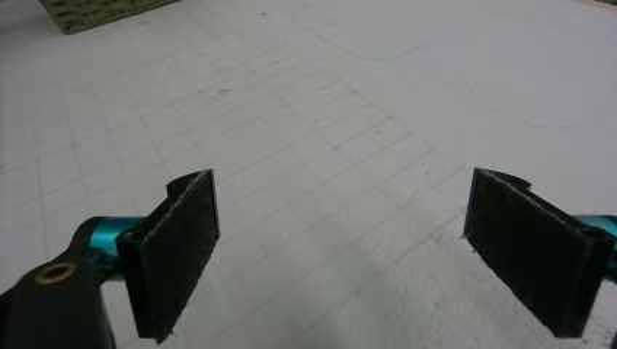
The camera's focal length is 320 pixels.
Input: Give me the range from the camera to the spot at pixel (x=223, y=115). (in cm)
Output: ~23.3 cm
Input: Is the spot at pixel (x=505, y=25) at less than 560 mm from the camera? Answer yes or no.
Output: Yes
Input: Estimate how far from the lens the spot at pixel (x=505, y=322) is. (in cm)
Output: ~12.8 cm
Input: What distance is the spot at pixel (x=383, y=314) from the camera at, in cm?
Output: ~13.4 cm
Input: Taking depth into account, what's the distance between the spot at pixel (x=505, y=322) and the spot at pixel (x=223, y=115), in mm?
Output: ~205 mm
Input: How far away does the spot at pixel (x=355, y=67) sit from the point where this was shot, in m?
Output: ~0.262 m
